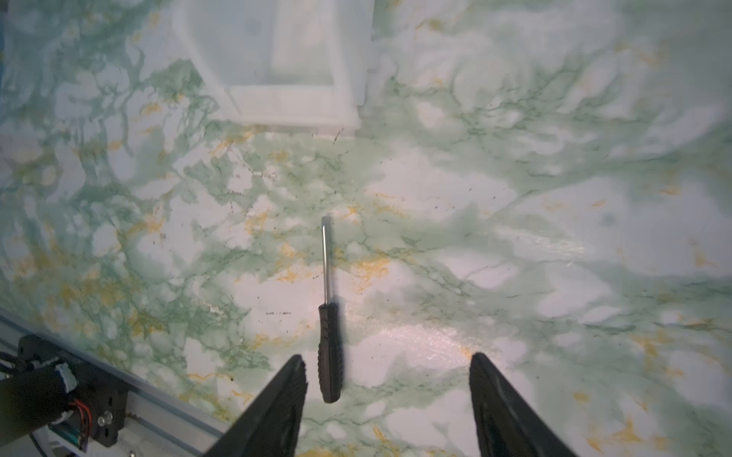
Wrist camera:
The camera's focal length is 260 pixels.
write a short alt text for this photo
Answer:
a gripper's view looking down at a small tool lying on a green and white marbled surface.
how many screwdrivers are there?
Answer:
just one
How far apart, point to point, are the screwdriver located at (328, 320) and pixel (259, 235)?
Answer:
10.3 cm
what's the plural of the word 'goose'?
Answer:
geese
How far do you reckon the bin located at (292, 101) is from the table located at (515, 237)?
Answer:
18.5 cm
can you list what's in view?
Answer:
there's a screwdriver, a white plastic container, a marbled surface, two dark gripper fingers and some hardware with wires in the corner.
